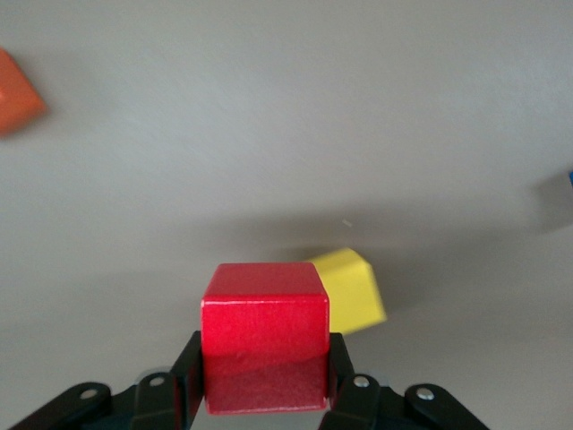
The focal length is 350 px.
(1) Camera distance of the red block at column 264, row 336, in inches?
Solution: Roughly 5.3in.
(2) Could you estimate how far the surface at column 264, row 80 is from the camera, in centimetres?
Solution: Roughly 28.0cm.
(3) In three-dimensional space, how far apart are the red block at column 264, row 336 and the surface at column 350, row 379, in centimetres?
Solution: Roughly 3.7cm.
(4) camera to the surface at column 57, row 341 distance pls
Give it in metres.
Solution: Roughly 0.296m.
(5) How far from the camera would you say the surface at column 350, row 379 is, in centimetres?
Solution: Roughly 11.5cm.
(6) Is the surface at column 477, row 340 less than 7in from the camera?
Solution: No.
